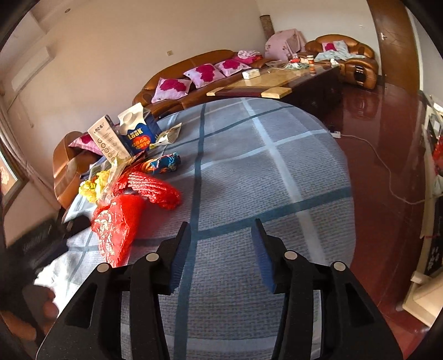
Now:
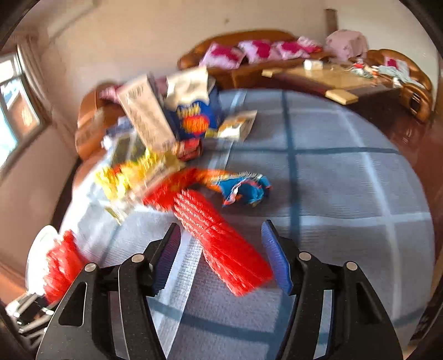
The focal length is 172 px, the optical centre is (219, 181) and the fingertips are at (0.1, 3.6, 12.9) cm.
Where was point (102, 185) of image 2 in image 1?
[86, 194]
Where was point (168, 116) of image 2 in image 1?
[122, 140]
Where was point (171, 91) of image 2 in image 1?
[122, 123]
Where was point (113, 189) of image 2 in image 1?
[93, 193]
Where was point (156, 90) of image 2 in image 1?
[112, 124]
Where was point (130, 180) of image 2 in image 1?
[103, 179]
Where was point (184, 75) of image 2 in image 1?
[128, 110]
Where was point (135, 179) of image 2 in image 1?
[106, 177]
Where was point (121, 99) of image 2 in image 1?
[90, 134]
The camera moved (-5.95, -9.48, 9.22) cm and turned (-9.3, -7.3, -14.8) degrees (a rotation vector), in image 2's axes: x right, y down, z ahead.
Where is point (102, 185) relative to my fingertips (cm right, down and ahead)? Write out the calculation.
In image 1: (86, 194)
Lens distortion: too large to triangulate
Depth ≈ 21.4 cm
Right of the camera ≈ -17.4 cm
Down from the camera ≈ 0.6 cm
Offset = (right, down, depth) - fingertips = (-17.4, 0.6, 21.4) - (0.1, 3.6, 12.9) = (-17.5, -3.0, 8.5) cm
Between the fingers? no
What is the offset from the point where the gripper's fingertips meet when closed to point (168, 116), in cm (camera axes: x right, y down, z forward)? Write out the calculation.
In image 1: (122, 140)
Lens distortion: too large to triangulate
Depth ≈ 24.5 cm
Right of the camera ≈ -7.9 cm
Down from the camera ≈ -10.1 cm
Offset = (right, down, depth) - fingertips = (-7.9, -10.1, 24.5) - (0.1, 3.6, 12.9) = (-8.0, -13.7, 11.6) cm
Between the fingers? no
